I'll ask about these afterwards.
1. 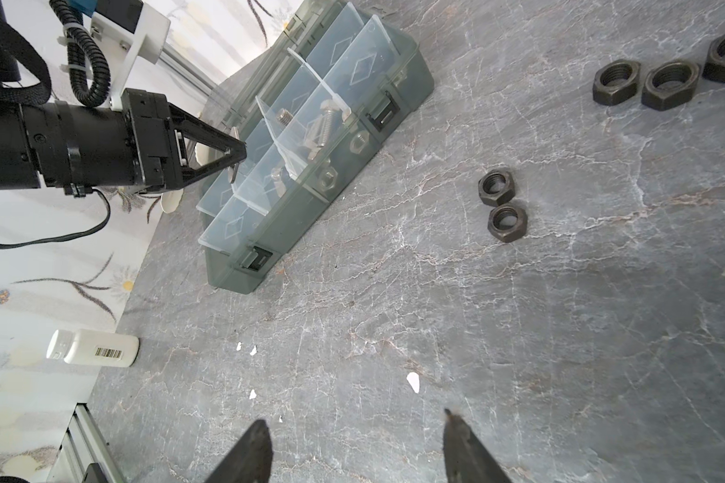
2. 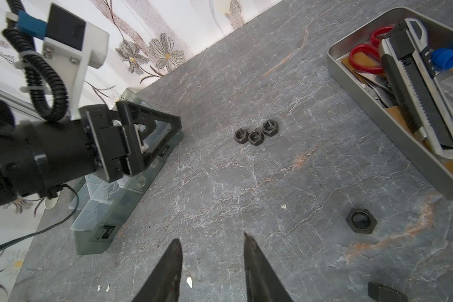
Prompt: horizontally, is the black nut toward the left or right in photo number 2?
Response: Right.

